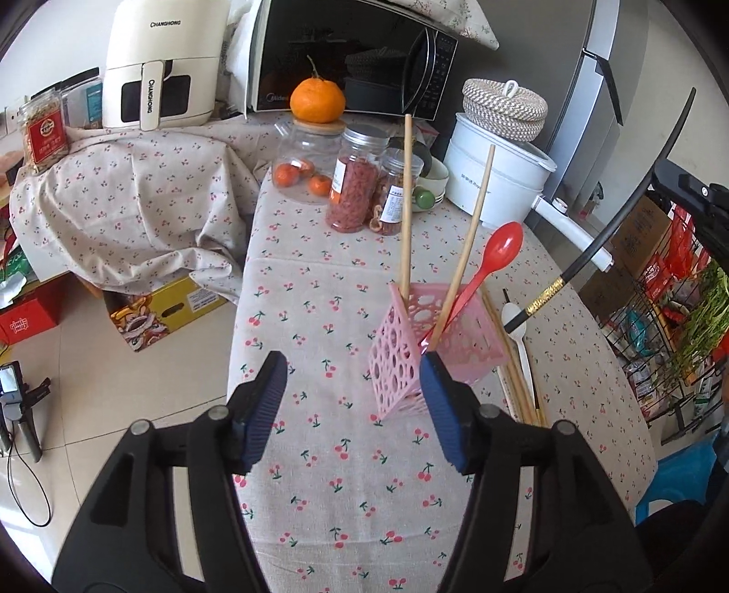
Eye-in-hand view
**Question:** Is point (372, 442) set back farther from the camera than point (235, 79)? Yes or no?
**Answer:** no

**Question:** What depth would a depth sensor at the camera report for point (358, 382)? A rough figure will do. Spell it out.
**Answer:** two hundred forty-seven millimetres

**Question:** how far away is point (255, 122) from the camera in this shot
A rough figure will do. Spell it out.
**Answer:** four hundred twenty-eight millimetres

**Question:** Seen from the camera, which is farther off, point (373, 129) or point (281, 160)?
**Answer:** point (281, 160)

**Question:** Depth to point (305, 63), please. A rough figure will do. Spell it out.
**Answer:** three hundred sixty-two millimetres

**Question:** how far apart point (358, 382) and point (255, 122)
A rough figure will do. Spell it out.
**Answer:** four hundred sixty-six millimetres

